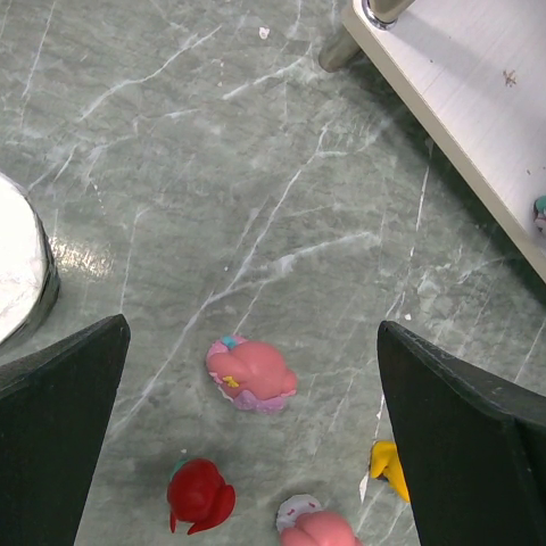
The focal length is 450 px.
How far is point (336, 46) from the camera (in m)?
0.349
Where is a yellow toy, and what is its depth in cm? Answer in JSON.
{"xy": [385, 454], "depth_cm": 34.2}
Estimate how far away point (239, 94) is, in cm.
33.4
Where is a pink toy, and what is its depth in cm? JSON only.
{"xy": [250, 372], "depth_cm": 26.0}
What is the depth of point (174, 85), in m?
0.315
